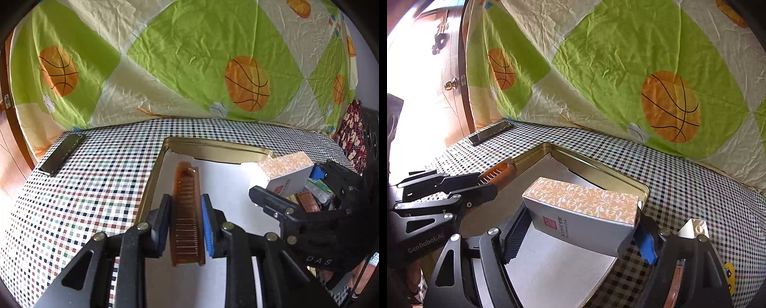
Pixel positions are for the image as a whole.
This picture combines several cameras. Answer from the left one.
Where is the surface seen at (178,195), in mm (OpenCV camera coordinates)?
(-6, 28, 119)

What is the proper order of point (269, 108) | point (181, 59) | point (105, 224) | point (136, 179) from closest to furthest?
point (105, 224) → point (136, 179) → point (181, 59) → point (269, 108)

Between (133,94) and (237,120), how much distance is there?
1.048 ft

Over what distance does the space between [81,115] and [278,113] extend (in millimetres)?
599

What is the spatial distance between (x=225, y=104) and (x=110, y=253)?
400mm

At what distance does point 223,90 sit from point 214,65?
0.071 metres

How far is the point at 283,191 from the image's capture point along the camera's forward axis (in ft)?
0.411

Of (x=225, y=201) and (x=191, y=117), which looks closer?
(x=225, y=201)

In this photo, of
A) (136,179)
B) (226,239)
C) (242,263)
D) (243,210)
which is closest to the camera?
(242,263)

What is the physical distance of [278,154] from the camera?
0.316 meters

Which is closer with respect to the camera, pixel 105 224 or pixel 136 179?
pixel 105 224

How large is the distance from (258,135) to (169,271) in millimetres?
395

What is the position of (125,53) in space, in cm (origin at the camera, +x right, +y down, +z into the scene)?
(-13.9, -25.3, 24.5)

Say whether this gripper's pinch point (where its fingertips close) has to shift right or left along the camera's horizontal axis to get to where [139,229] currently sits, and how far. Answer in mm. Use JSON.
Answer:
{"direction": "left", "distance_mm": 26}

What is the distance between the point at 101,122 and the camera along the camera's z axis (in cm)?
34.0

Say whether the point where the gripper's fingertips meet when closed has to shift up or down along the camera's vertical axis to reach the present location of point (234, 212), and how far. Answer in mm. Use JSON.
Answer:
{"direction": "down", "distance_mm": 37}

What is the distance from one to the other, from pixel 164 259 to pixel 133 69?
0.378 meters

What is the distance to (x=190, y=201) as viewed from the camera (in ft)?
0.379

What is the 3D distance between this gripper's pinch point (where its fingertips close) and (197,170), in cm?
3.0

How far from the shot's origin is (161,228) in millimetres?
79

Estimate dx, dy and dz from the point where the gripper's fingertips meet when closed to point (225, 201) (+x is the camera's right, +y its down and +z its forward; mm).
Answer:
(59, 23, 71)

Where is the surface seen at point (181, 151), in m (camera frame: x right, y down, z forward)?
(-0.005, -0.018, 0.260)

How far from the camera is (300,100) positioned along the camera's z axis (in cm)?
35.4

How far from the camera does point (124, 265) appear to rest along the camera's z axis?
0.047m

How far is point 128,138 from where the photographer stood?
0.328 m

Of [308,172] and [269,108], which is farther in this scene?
[269,108]

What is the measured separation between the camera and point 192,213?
0.108m
